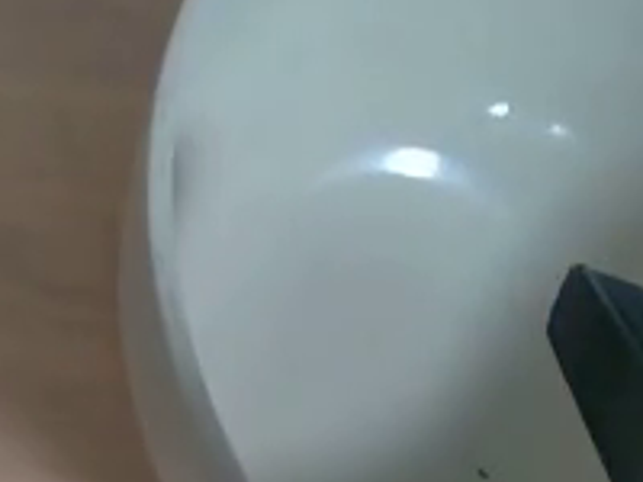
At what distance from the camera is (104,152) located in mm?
199

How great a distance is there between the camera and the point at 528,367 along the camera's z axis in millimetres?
208

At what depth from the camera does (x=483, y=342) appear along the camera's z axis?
0.209m

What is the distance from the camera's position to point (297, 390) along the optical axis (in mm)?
193
